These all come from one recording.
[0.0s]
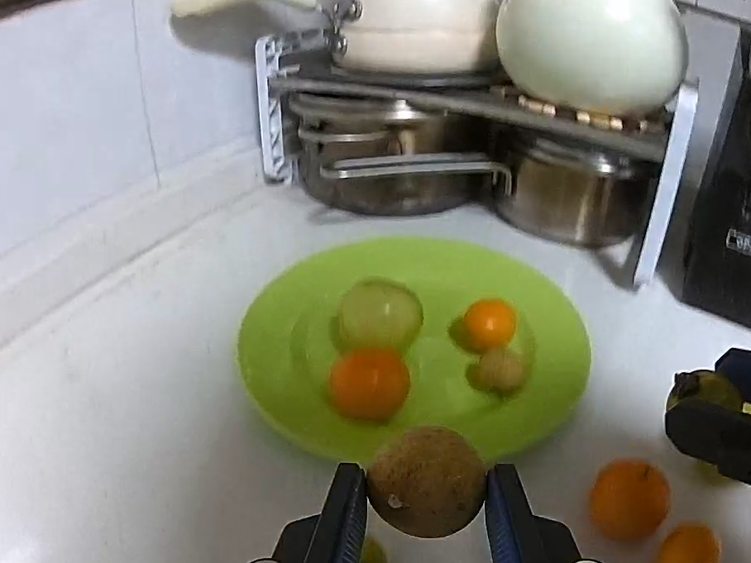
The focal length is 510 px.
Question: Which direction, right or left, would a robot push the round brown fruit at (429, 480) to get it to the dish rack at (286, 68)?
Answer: left

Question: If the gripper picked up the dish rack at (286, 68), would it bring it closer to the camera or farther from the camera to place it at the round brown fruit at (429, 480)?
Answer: closer

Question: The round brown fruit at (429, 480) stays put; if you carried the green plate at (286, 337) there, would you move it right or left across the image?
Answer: right

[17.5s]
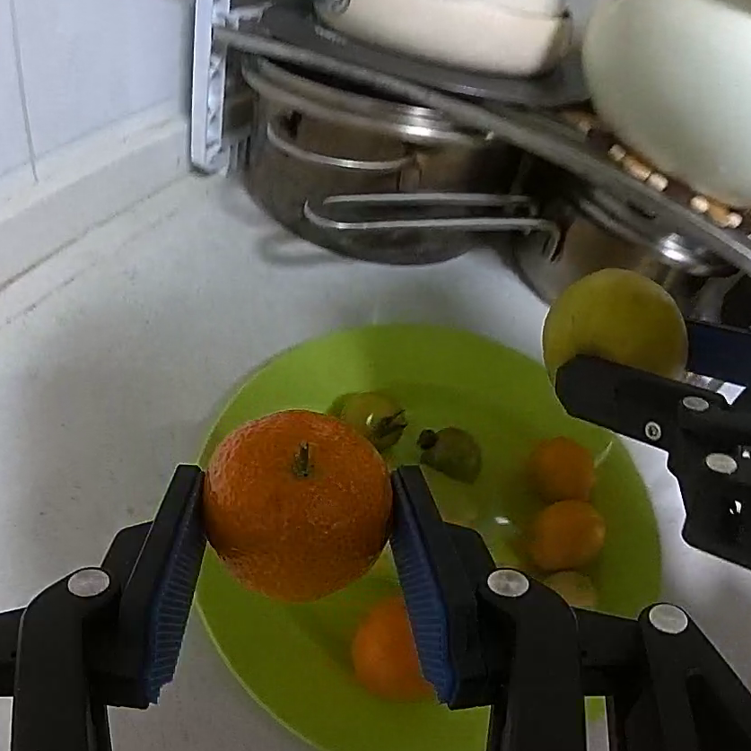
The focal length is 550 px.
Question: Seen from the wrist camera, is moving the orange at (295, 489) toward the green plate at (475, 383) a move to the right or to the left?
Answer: right

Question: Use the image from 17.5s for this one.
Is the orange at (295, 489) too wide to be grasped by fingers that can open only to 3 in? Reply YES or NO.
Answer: NO

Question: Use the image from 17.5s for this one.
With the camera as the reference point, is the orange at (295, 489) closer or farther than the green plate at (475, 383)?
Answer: closer

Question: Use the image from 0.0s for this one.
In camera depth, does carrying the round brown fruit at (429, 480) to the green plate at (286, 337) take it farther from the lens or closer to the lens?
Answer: farther

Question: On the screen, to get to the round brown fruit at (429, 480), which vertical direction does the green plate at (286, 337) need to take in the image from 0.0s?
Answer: down

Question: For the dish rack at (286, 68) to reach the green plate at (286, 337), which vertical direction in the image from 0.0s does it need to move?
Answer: down

